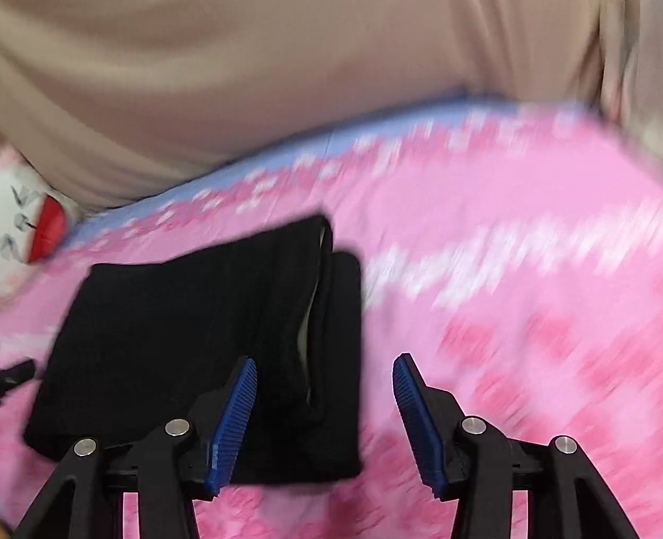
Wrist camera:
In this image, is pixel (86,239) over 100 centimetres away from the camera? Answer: nope
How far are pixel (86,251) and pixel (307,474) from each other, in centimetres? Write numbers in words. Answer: sixty-eight centimetres
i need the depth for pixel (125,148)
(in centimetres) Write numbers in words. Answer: fifty-four centimetres
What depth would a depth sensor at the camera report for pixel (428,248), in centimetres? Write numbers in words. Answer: twenty-seven centimetres
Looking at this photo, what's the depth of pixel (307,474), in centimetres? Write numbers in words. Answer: fourteen centimetres
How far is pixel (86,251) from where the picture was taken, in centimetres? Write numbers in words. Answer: fifty-six centimetres
